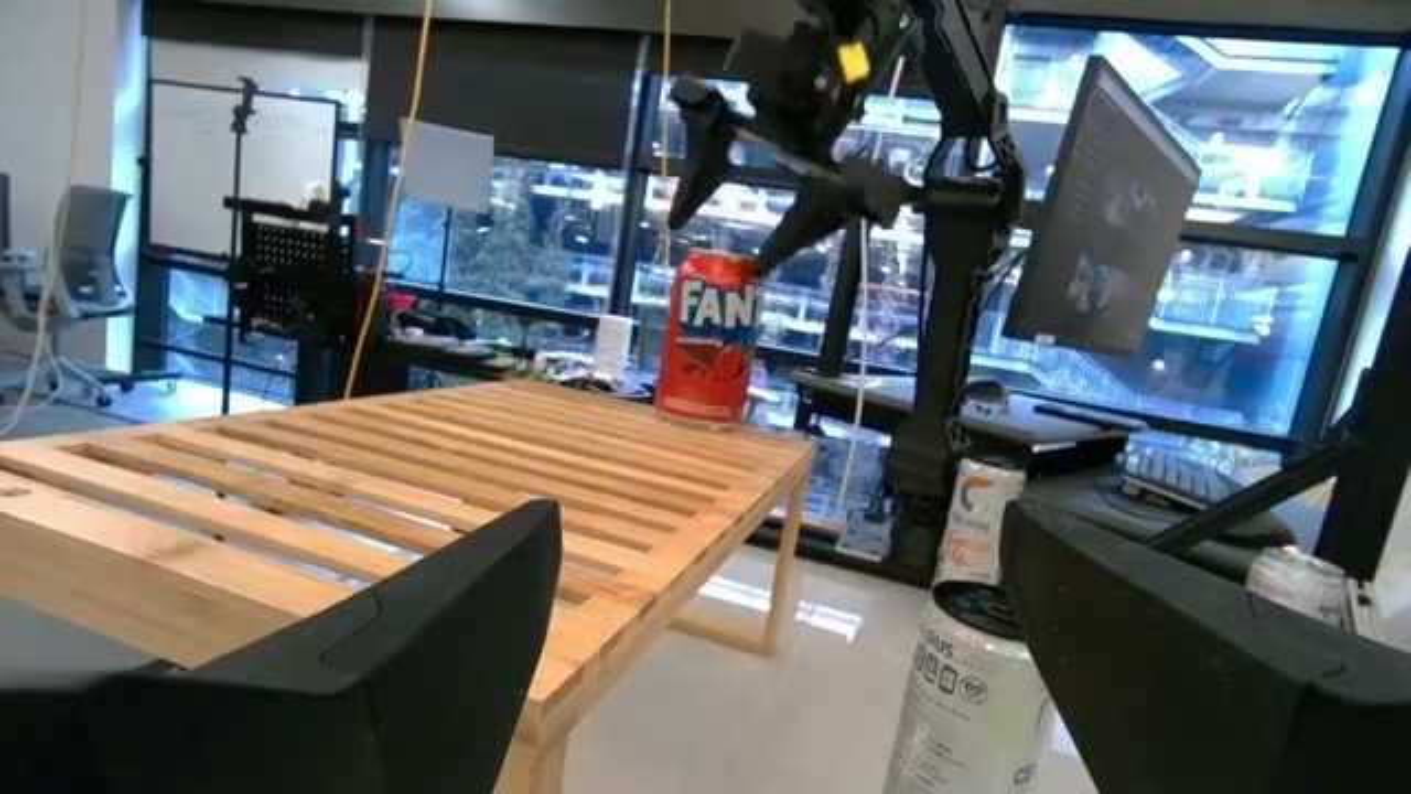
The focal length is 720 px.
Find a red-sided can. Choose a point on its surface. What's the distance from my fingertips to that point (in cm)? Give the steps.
Where the fingertips would meet: pixel (778, 529), depth: about 11.0 cm
Red-sided can: pixel (717, 296), depth: about 49.1 cm
Ahead = object depth - fingertip depth = 49.1 - 11.0 = 38.1 cm
Right of the fingertips: about -0.6 cm
Down from the fingertips: about -9.3 cm
Total distance = sqrt(ahead^2 + right^2 + down^2) = sqrt(38.1^2 + (-0.6)^2 + (-9.3)^2) = 39.2 cm
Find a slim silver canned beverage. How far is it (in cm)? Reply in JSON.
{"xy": [1295, 581], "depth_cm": 59.2}
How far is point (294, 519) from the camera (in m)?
0.245
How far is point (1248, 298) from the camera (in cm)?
317.0
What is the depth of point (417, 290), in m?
3.668
